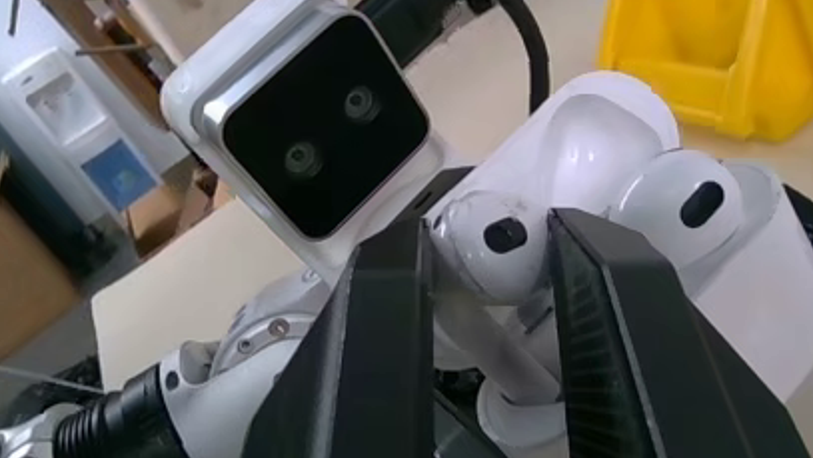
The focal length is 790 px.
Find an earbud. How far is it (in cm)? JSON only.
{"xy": [684, 201], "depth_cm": 11.0}
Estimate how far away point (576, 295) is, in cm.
8.6
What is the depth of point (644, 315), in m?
0.072
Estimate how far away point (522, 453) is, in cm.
11.4
